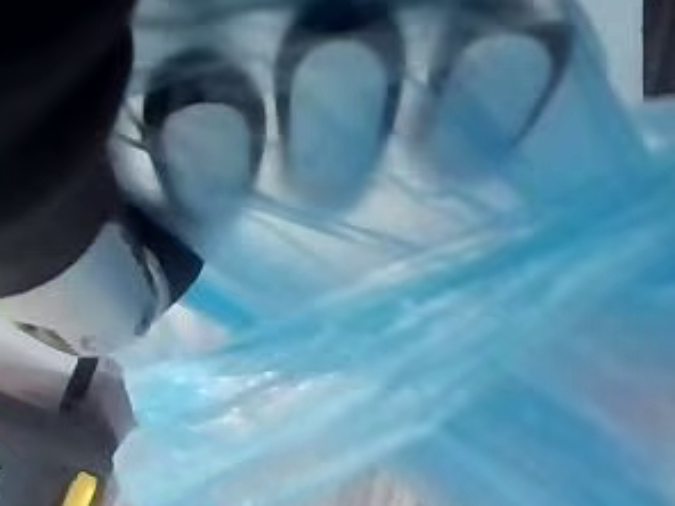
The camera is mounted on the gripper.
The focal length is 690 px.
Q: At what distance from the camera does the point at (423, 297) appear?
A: 10.9 cm
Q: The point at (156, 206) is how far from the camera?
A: 8.8 cm
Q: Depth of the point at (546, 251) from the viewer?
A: 12.5 cm
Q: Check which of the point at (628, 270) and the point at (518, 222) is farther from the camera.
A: the point at (628, 270)
